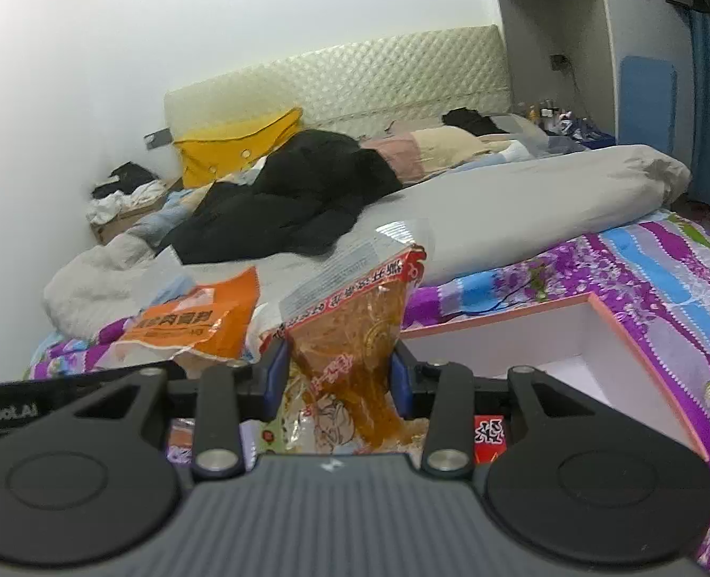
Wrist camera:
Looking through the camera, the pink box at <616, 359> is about 0.415 metres away.
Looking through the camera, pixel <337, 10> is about 1.611 metres away.
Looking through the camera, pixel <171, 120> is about 1.782 metres away.
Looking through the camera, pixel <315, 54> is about 1.668 metres away.
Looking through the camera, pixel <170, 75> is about 1.704 metres away.
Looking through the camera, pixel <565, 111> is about 1.839 metres away.
